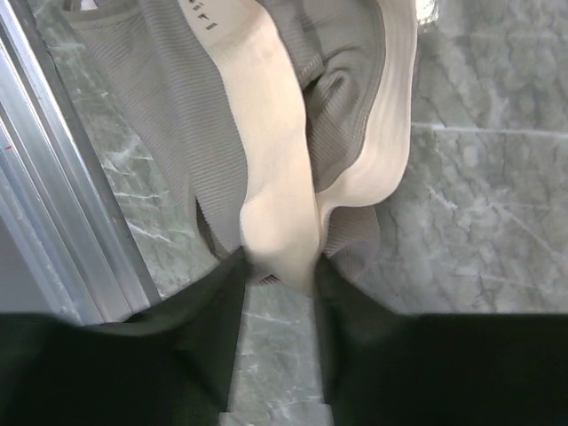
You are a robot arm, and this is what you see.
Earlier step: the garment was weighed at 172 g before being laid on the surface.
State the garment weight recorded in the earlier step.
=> The recorded garment weight was 172 g.
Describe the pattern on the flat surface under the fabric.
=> It has a grey, marble-like pattern with pale veins.
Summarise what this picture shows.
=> A dark two-fingered gripper is at a piece of grey ribbed fabric with a wide cream band, lying on a marble-patterned surface beside a metallic rail.
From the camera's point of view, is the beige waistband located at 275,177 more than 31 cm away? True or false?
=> False
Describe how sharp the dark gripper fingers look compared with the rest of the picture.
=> The dark gripper fingers look blurry, while much of the rest of the picture is clearer.
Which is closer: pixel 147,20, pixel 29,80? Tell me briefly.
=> Pixel 147,20, it seems.
